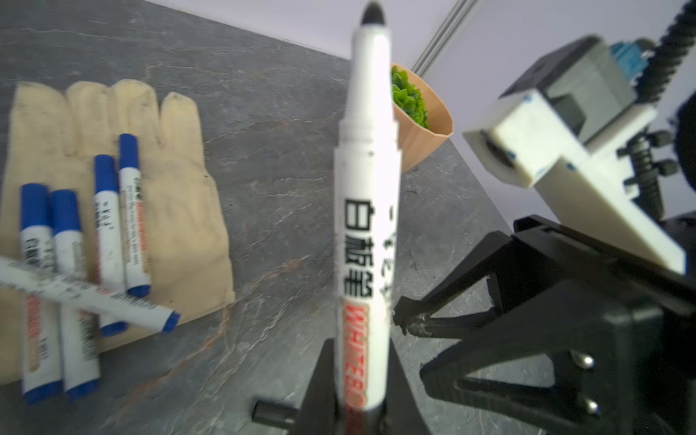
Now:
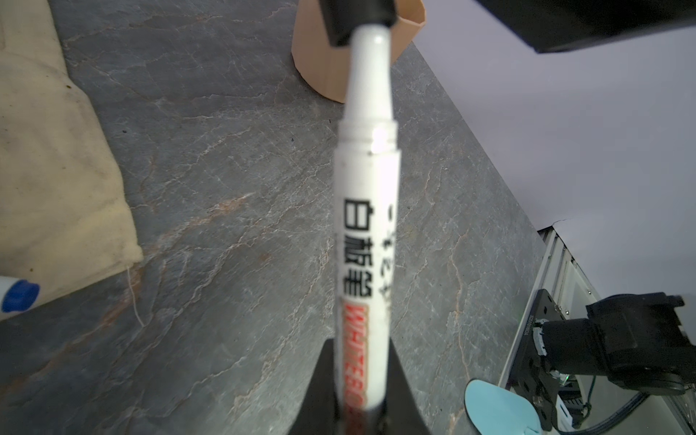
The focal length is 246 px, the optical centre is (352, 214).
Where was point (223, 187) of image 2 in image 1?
[289, 249]
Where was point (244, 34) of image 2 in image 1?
[312, 131]
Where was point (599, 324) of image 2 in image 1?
moved
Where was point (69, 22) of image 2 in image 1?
[208, 131]
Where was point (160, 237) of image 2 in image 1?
[245, 285]
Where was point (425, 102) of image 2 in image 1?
[452, 181]
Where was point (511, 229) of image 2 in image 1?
hidden
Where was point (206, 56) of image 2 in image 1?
[285, 149]
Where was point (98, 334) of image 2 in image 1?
[201, 354]
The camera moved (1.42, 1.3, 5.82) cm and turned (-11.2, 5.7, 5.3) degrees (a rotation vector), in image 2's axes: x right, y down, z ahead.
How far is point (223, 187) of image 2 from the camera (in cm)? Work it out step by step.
In image 1: (289, 249)
Lens distortion: small
With the camera's turn undone = (289, 249) rotated by (11.2, -5.7, -5.3) degrees = (264, 208)
Shift in x = 264 - 223 = 41 px
Pixels from centre = 264 - 352 = -88 px
Depth = (focal length · move right - pixels from centre · move ahead) / shift = (246 · 1.42 - (-88) · 5.82) / 41 = (349.32 - (-512.16)) / 41 = 861.48 / 41 = 21.0 cm
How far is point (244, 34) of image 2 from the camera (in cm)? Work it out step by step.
In image 1: (312, 131)
Lens distortion: small, but non-square pixels can throw off triangulation
Estimated depth ≈ 28.8 cm
